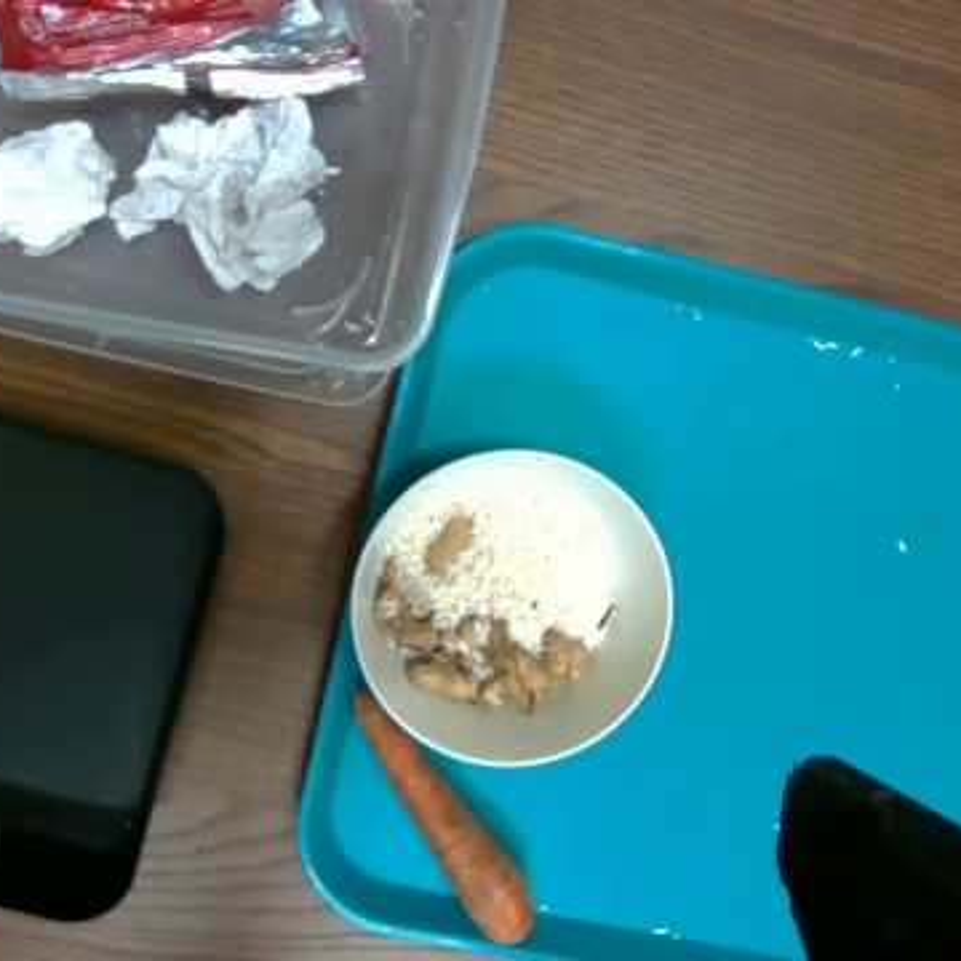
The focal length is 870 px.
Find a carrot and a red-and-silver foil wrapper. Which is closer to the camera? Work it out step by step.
Carrot: pixel (484, 876), depth ≈ 35.2 cm
Red-and-silver foil wrapper: pixel (86, 49), depth ≈ 29.4 cm
Comparison: 29.4 < 35.2
Closer: red-and-silver foil wrapper
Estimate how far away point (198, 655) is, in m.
0.365
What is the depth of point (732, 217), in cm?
35.7
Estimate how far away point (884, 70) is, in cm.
35.4
